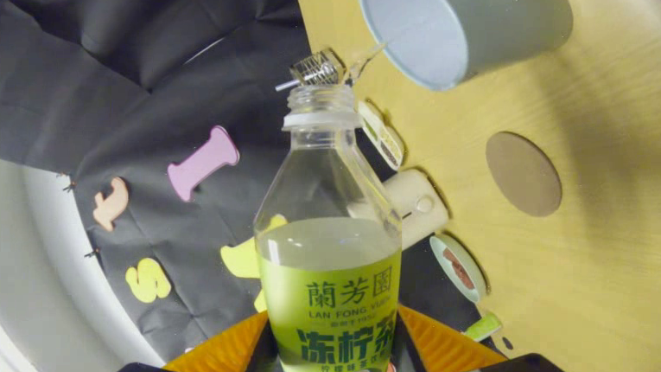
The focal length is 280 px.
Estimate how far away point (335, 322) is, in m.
0.101
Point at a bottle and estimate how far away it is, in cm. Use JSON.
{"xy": [328, 218], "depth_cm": 10.2}
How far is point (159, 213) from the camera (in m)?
0.841
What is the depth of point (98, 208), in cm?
87.0
